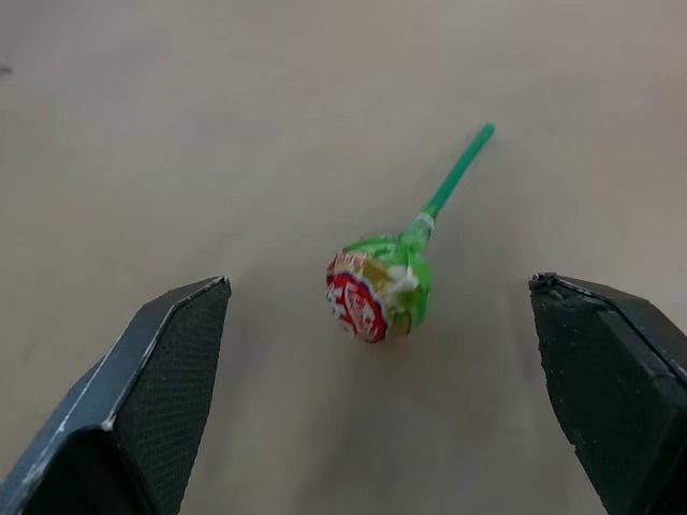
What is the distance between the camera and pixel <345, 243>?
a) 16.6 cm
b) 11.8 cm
b
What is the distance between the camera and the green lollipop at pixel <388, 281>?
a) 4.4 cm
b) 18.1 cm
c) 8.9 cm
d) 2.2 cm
c
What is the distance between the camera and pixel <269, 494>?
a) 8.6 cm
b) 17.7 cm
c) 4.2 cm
a
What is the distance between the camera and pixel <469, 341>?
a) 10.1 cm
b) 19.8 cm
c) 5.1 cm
a
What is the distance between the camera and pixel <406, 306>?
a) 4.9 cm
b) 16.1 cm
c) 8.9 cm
c
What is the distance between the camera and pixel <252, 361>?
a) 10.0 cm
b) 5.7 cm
a
